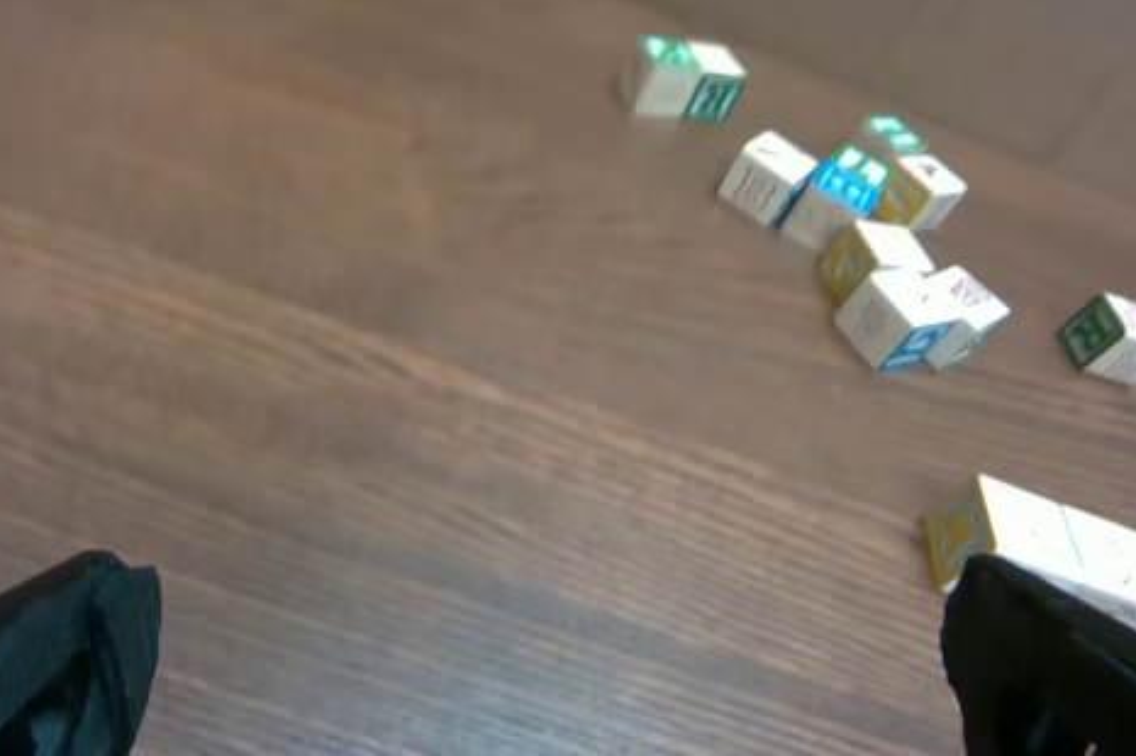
the letter cube seen at (683, 81) how wide
Give it in inches. Return JSON.
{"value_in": 1.6}
Work out how long the letter cube seen at (683, 81) is. Give it in inches. Return JSON.
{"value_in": 2.6}
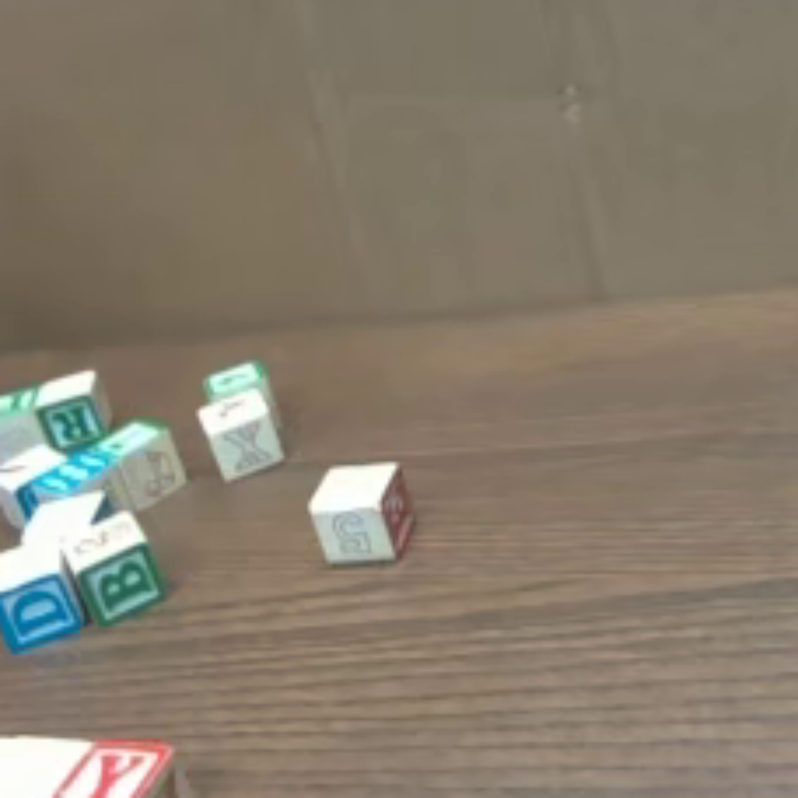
the T-lettered cube seen at (362, 502) how wide
Give it in inches. Return JSON.
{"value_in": 1.6}
